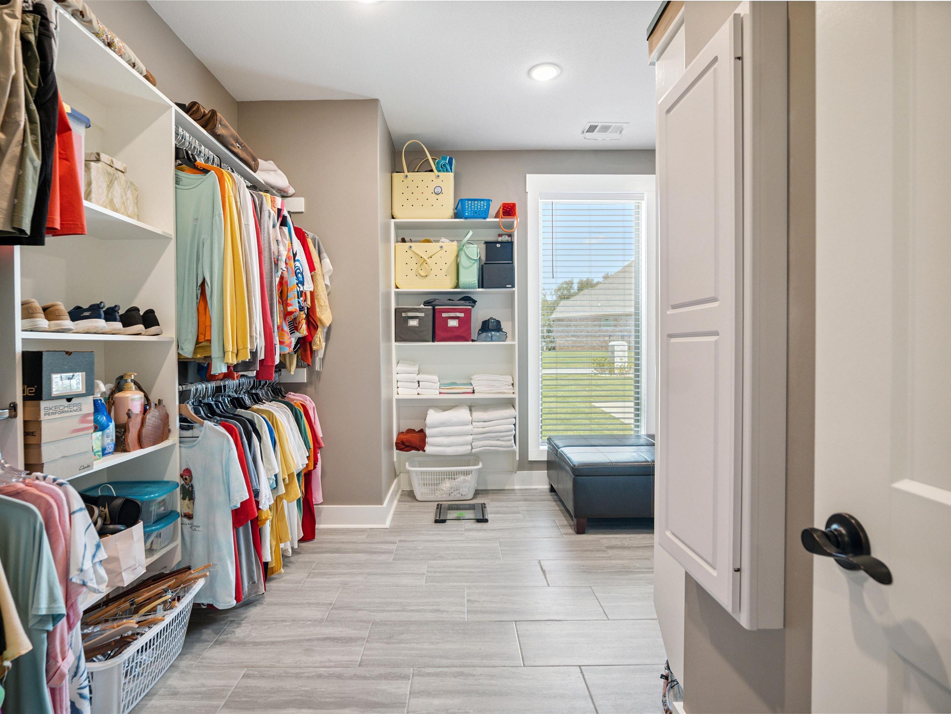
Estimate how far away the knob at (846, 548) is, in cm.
58.7
